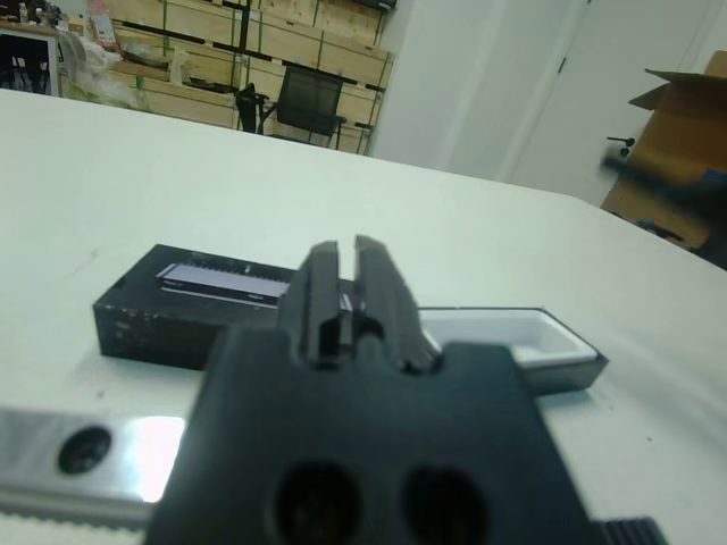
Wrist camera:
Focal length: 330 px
Is it the case that the spot at (477, 271) lies farther from the camera than the spot at (27, 229)? Return JSON.
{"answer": true}

Under 90cm from the camera, the spot at (36, 34)? Return JSON.
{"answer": false}

Which of the spot at (677, 414) and the spot at (473, 224) is at the greater distance from the camera? Return JSON.
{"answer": "spot at (473, 224)"}

How far away does the spot at (64, 377) sit from the point where this was shot (centimeters)? Return JSON.
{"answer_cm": 11.9}

How far is it from the spot at (677, 414) over to the spot at (64, 377) (centimeters)? Return JSON.
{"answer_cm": 30.5}

